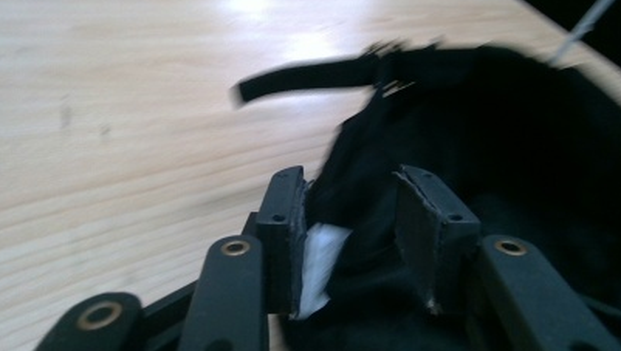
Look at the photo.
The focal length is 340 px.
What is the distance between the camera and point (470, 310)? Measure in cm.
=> 7cm.
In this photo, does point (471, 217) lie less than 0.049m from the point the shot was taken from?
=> No.
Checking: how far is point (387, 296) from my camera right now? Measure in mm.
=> 172mm.
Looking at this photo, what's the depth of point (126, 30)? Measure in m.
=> 0.28m.
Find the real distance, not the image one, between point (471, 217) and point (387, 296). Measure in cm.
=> 11cm.
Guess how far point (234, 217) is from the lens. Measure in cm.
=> 20cm.
